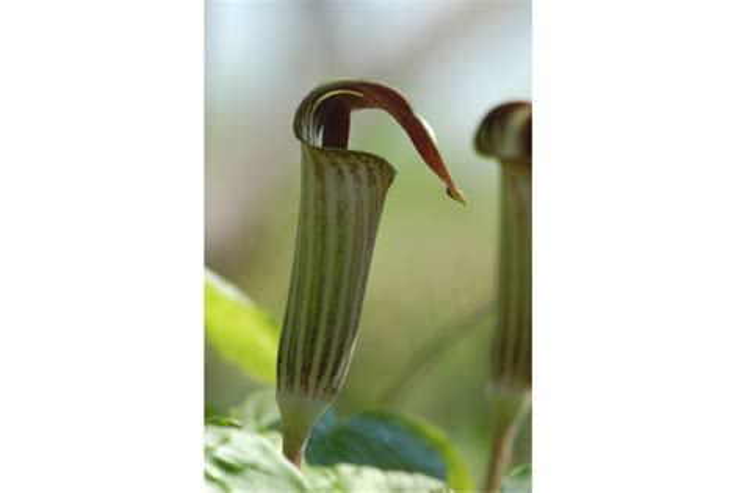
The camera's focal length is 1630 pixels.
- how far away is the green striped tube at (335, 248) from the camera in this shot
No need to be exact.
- 39 centimeters
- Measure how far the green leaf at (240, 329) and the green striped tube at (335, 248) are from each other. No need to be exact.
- 7 centimeters
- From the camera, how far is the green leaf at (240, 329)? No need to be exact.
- 46 centimeters
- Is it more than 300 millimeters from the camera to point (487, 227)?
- Yes
